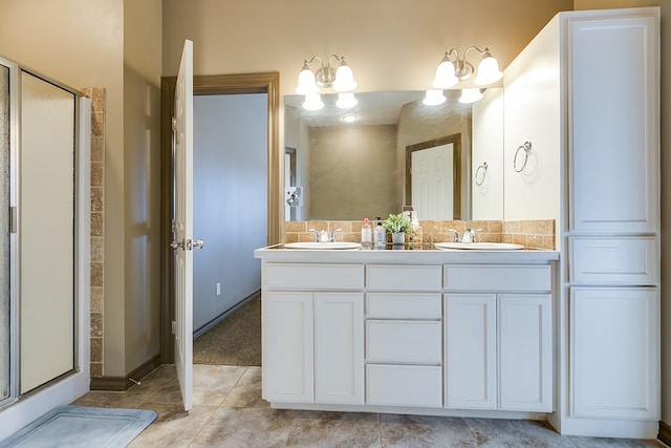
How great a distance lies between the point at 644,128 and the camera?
1.48m

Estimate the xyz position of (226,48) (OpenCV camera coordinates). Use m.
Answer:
(-0.73, -1.18, 2.26)

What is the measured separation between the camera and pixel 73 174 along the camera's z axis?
186 cm

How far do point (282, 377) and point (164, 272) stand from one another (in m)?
1.17

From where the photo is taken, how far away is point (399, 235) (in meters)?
2.01

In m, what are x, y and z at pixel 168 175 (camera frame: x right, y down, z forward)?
(-1.13, -0.32, 2.25)

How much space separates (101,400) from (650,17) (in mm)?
3270

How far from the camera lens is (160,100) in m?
2.28

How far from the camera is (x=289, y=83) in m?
2.23

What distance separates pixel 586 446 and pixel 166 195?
8.67 feet

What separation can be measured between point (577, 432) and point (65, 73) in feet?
10.7

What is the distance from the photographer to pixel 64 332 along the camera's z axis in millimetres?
1805

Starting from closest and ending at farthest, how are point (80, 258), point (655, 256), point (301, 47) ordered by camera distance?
point (655, 256) → point (80, 258) → point (301, 47)

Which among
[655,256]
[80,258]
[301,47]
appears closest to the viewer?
[655,256]

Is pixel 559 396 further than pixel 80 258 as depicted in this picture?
No

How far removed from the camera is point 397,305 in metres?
1.60

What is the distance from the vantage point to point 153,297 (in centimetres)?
222

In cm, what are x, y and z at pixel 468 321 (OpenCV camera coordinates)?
(62, 46, 157)

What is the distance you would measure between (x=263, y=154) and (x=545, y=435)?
3.95 meters

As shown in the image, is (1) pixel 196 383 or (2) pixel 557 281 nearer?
(2) pixel 557 281

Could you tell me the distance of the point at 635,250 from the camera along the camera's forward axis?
148cm

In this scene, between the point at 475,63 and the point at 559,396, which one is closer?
the point at 559,396

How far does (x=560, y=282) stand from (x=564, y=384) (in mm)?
464
